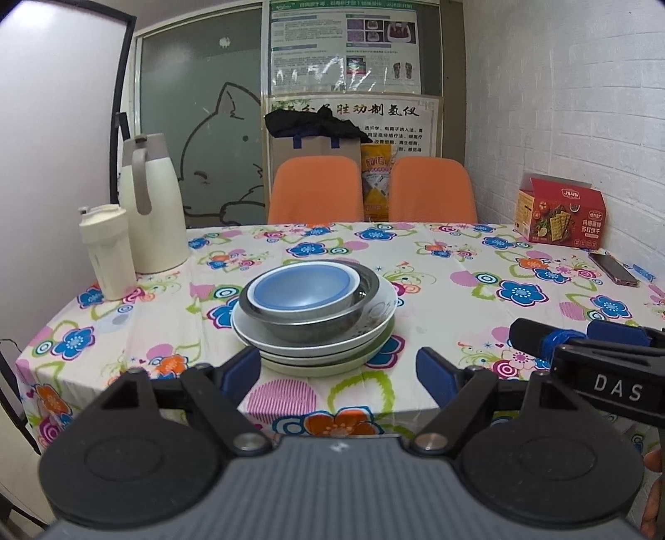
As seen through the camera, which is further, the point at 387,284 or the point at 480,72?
the point at 480,72

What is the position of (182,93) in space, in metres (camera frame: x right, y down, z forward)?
(-0.907, -1.031, 1.343)

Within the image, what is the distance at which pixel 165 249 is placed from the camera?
1.608 feet

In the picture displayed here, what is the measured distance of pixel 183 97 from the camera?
1.355 metres

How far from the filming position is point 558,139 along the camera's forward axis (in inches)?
28.25

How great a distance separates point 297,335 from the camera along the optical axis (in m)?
0.258

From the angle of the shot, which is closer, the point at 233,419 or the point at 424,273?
the point at 233,419

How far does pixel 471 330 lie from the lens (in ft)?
1.110

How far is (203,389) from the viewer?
0.078 metres

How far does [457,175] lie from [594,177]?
603mm

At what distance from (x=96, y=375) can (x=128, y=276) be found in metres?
0.206

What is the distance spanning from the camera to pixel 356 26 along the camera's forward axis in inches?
47.02

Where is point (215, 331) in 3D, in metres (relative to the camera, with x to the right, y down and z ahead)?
(-0.151, 0.065, 0.340)

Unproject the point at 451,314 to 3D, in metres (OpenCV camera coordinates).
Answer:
(0.135, 0.047, 0.370)

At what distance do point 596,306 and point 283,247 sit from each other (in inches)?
22.49

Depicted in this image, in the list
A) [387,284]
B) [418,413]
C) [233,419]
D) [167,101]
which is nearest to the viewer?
[233,419]

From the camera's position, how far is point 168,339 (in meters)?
0.318

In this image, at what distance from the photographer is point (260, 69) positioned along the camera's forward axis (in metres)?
1.304

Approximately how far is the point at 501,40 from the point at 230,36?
1.343 metres

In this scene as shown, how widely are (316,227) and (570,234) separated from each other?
62.0 centimetres

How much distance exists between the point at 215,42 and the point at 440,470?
190.6 centimetres

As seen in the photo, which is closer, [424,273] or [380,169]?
[424,273]

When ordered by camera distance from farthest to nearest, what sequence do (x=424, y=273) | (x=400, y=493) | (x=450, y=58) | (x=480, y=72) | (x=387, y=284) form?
(x=450, y=58) > (x=480, y=72) > (x=424, y=273) > (x=387, y=284) > (x=400, y=493)
